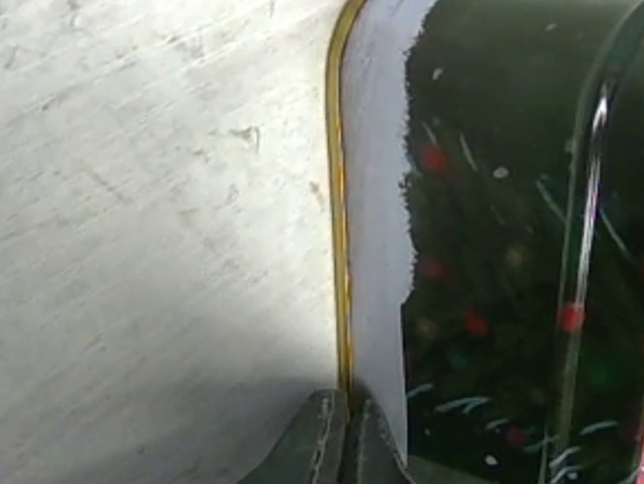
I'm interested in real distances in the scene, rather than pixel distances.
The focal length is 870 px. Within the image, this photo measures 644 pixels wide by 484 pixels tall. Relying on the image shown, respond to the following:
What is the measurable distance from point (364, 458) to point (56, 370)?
0.132ft

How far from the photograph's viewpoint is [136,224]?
11.2cm

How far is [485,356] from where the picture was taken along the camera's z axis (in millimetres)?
120

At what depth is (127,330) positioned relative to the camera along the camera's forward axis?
11.6cm

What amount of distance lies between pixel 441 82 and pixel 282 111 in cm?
2.3

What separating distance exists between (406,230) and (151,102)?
0.04 metres

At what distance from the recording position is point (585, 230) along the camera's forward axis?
0.10 metres

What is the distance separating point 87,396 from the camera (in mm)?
114

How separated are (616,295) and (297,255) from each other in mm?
50

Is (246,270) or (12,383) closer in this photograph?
(12,383)

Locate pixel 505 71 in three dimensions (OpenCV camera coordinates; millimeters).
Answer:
(22, -21, 107)

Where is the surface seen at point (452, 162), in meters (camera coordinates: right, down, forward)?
(0.017, -0.010, 0.115)

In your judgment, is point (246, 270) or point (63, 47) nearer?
point (63, 47)

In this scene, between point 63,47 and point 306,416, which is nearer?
point 63,47

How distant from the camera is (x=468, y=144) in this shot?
0.11m

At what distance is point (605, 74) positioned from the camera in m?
0.10

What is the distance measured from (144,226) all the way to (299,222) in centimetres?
2.7

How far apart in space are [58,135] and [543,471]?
77 mm

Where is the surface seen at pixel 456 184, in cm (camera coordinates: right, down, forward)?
(1.8, -0.7, 11.5)

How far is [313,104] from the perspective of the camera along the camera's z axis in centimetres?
12.8

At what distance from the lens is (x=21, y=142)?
0.10 m
